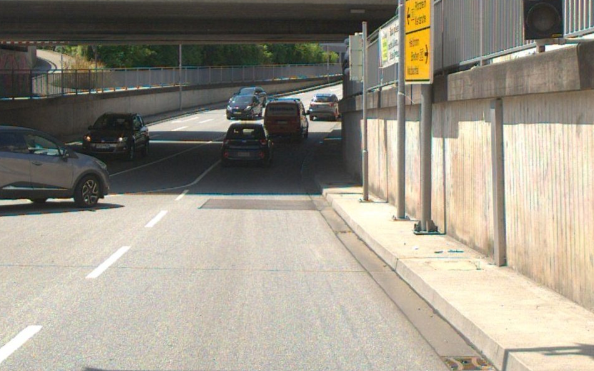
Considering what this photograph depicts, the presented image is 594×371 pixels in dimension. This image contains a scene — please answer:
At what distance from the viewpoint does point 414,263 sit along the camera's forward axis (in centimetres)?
1148

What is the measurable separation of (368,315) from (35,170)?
11816 millimetres

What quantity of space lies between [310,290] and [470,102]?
3.85 meters

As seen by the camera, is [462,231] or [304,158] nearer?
[462,231]

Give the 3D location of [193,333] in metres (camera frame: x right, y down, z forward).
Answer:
(-0.82, 1.12, 8.06)

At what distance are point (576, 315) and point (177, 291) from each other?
397 centimetres

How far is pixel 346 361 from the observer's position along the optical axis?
7.17 metres

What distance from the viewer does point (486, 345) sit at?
302 inches

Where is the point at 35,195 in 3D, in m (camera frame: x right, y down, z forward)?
(-5.06, 0.19, 19.45)

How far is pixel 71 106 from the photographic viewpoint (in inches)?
2047

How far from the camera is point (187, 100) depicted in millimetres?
73822

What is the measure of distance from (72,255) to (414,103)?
21.0ft

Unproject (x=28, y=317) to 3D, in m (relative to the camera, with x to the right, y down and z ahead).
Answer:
(-2.28, 1.07, 8.57)

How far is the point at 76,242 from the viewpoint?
568 inches

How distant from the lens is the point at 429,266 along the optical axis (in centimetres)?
1121

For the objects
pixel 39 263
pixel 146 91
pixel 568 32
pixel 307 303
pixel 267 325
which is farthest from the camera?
pixel 146 91

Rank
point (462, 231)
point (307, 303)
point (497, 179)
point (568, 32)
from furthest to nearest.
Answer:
point (462, 231) > point (497, 179) > point (307, 303) > point (568, 32)

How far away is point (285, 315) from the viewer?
9037 millimetres

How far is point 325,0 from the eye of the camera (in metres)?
29.6

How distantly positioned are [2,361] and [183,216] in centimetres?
1213

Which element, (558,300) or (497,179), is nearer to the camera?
(558,300)

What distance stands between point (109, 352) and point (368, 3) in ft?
78.0
